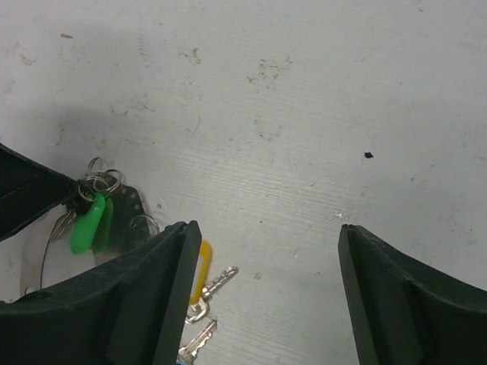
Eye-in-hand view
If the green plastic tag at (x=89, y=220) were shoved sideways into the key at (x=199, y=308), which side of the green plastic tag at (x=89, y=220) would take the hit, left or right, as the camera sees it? right
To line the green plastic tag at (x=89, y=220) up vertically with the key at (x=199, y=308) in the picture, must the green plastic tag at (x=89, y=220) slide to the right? yes
